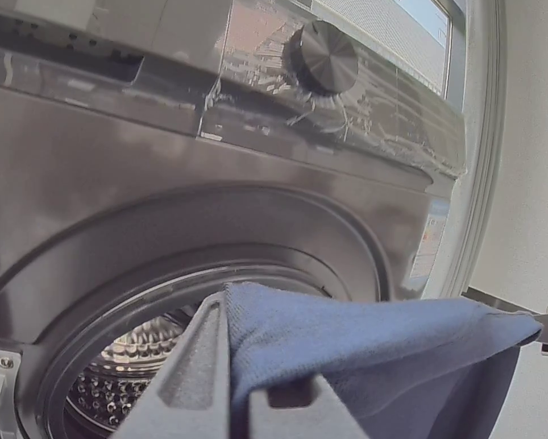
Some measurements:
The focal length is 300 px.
Estimate the distance from the camera to the point at (482, 92). I need it in cm. A rough figure will do. Answer in JSON. -> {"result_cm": 158}
Let me know the depth of the point at (49, 74). I need it in cm. A rough figure will do. Answer in JSON. -> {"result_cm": 12}
Looking at this photo, what's the depth of the point at (0, 253) in cm? A rough figure will do. Answer in JSON. -> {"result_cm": 13}
distance camera the point at (401, 205)
I need it in cm. A rough figure will do. Answer in JSON. -> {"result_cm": 32}
the point at (257, 276) further from lens than the point at (336, 1)
Answer in JSON. -> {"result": false}
Depth reading at the point at (395, 198) in cm? A rough figure will do. Answer in JSON. -> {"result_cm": 31}
